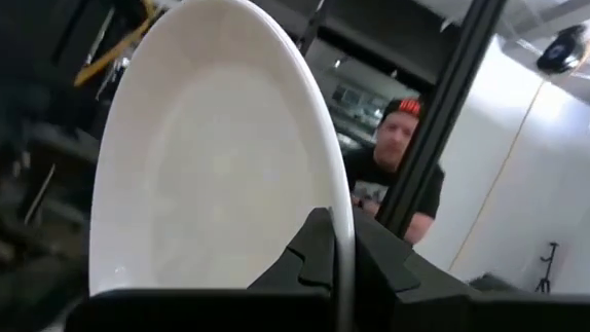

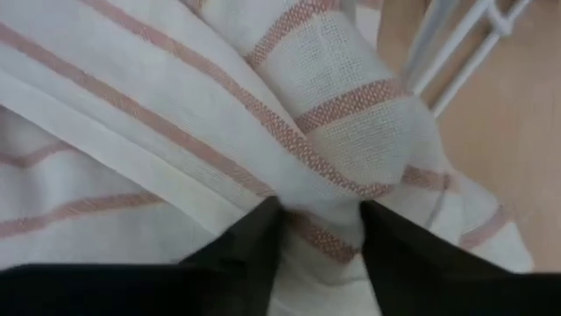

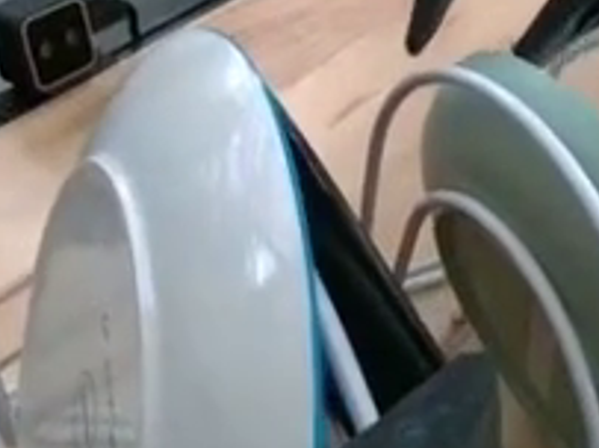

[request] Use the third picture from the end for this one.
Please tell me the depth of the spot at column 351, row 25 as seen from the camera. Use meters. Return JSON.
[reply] {"estimate_m": 3.16}
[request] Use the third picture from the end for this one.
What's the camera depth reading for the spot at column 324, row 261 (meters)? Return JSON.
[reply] {"estimate_m": 0.07}
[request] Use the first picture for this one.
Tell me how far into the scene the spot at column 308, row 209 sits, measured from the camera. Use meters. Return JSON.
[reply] {"estimate_m": 0.12}
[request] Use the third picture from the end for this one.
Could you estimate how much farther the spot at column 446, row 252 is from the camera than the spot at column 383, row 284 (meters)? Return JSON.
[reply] {"estimate_m": 2.29}
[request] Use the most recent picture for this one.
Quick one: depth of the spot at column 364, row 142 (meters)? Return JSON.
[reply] {"estimate_m": 0.56}
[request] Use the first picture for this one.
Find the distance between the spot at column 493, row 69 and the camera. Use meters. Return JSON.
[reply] {"estimate_m": 2.37}
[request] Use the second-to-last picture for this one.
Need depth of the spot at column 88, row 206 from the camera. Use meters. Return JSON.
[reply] {"estimate_m": 0.12}
